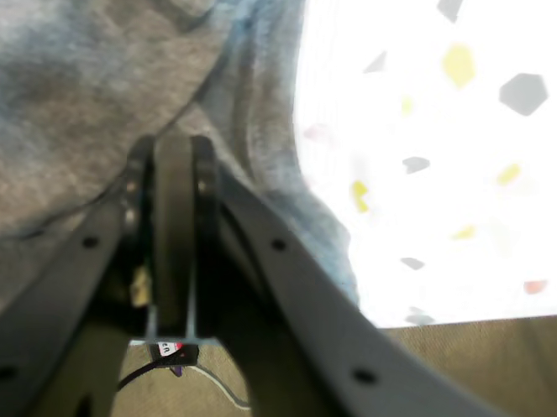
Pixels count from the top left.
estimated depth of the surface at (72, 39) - 5 inches
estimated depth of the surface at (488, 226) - 7 inches
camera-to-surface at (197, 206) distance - 4 inches
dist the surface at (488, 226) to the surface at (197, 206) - 5 inches
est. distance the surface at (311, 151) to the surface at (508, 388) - 46 inches
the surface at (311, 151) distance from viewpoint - 7 inches
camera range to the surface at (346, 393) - 2 inches
